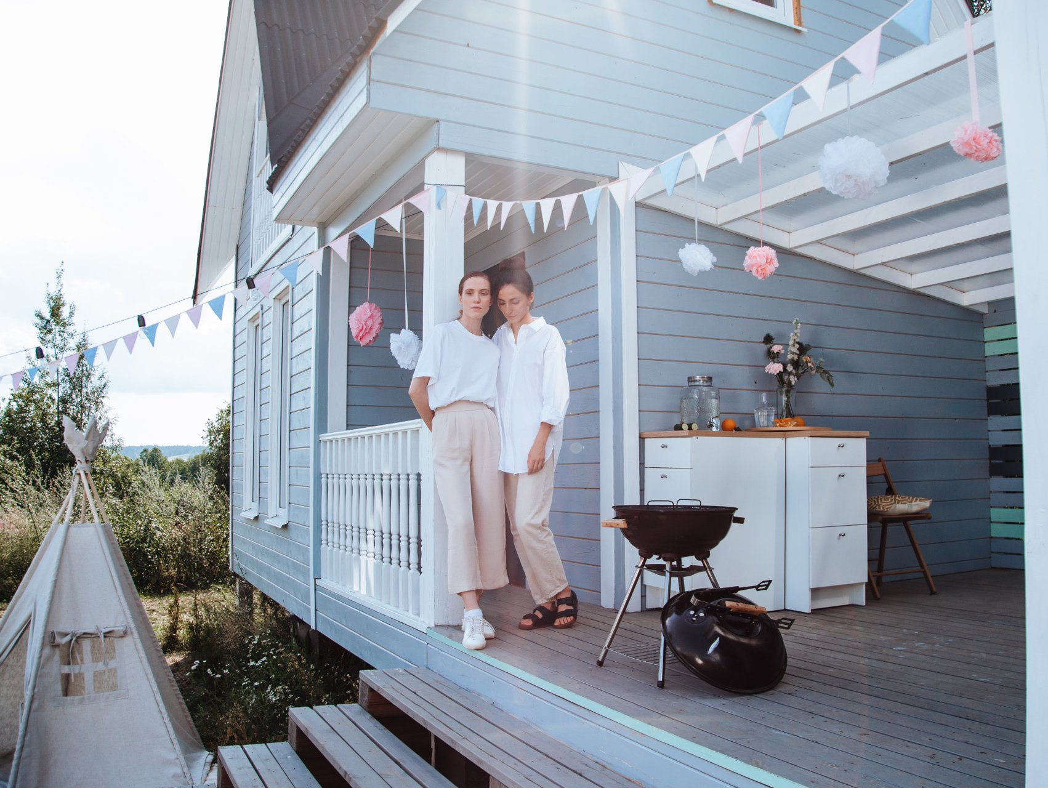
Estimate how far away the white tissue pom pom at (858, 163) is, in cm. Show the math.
Opposite edges: (818, 165), (889, 165)
Physical size ~ 25.6 cm
Size in the image = 889 - 818 = 71 px
Focal length ~ 820 px
Depth = focal length * physical size / size in the image = 820 * 25.6 / 71 = 295.7 cm
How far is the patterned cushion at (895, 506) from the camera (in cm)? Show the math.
Opposite edges: (867, 506), (931, 503)
Physical size ~ 38.2 cm
Size in the image = sqrt((931 - 867)**2 + (506 - 503)**2) = 64 px
Depth = focal length * physical size / size in the image = 820 * 38.2 / 64 = 489.4 cm
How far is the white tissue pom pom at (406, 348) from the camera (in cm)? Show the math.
Opposite edges: (407, 327), (407, 369)
Physical size ~ 27.1 cm
Size in the image = 369 - 327 = 42 px
Depth = focal length * physical size / size in the image = 820 * 27.1 / 42 = 529.1 cm
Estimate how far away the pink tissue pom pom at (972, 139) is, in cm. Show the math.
Opposite edges: (955, 130), (999, 155)
Physical size ~ 15.5 cm
Size in the image = sqrt((999 - 955)**2 + (155 - 130)**2) = 51 px
Depth = focal length * physical size / size in the image = 820 * 15.5 / 51 = 249.2 cm
